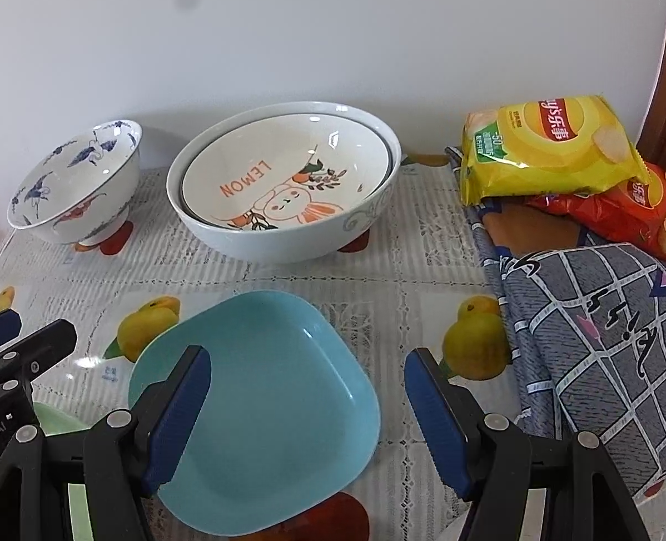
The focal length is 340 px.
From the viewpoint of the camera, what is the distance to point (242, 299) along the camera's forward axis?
224mm

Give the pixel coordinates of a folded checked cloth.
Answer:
(624, 341)

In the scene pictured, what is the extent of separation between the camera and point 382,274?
26.6 centimetres

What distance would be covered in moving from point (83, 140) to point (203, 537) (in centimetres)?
43.6

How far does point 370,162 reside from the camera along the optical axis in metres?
0.294

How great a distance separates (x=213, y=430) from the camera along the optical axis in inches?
7.57

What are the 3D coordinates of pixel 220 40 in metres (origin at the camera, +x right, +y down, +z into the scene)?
(-0.113, -0.240, 0.285)

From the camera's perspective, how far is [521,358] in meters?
0.197

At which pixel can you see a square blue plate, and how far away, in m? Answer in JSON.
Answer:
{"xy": [268, 413], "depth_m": 0.199}

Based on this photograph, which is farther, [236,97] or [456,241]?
[236,97]

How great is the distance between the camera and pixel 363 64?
0.312 meters

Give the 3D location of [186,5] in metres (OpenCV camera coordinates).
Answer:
(-0.145, -0.272, 0.249)

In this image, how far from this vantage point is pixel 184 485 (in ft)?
0.531

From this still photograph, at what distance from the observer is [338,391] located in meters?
0.200

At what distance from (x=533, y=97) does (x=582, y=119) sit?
127mm

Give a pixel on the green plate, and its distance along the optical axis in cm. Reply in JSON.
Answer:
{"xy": [57, 422], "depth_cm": 15.4}

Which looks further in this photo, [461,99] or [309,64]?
[461,99]

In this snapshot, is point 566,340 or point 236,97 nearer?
point 566,340

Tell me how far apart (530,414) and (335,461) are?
0.416 feet

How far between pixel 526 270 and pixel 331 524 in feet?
0.665
